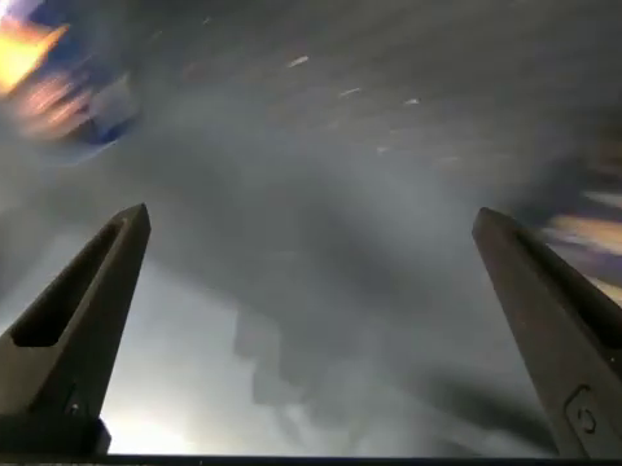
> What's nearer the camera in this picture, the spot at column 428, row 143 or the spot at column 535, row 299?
the spot at column 535, row 299
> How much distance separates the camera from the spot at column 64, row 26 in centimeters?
about 23.5 centimetres
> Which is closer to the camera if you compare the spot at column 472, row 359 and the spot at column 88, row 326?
the spot at column 88, row 326
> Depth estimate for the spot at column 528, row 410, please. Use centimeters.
about 27.5 centimetres
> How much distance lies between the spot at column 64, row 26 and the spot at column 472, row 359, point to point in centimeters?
about 32.7 centimetres
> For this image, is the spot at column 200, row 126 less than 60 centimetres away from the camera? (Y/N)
Y
